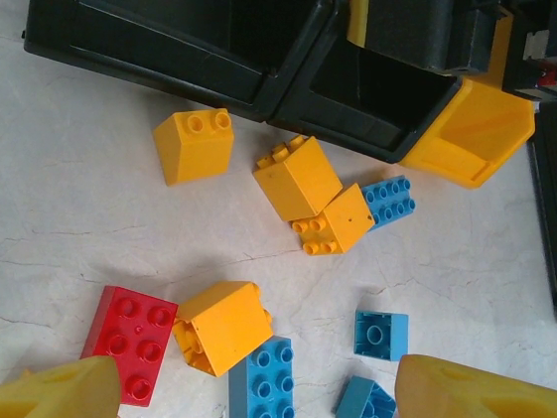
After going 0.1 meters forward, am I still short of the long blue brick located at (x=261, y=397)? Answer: nope
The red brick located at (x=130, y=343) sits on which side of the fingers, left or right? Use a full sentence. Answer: To reach the red brick located at (x=130, y=343), the hand has to go left.
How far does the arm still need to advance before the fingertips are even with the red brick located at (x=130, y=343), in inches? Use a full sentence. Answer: In the gripper's forward direction, the gap from the tips to the red brick located at (x=130, y=343) measures 2.6 inches.
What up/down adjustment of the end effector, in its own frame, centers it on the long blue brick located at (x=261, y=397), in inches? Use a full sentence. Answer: The gripper's vertical error to the long blue brick located at (x=261, y=397), expressed in its own frame, is 3.8 inches down.
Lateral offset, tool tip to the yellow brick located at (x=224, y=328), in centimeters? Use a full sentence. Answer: Seen from the wrist camera, the yellow brick located at (x=224, y=328) is offset from the fingertips by 1.4 centimeters left.
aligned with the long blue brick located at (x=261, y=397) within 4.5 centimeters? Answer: nope
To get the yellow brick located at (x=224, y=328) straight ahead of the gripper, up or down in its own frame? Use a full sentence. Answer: In gripper coordinates, pointing straight at the yellow brick located at (x=224, y=328) requires the gripper to move down.
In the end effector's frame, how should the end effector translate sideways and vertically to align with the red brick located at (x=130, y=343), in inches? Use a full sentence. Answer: The alignment correction needed for the red brick located at (x=130, y=343) in the tool frame is 2.2 inches left and 1.9 inches down.
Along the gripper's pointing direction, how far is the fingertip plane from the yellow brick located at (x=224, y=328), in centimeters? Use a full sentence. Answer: The forward offset of the yellow brick located at (x=224, y=328) from the gripper's fingertips along the approach axis is 8.0 centimeters.
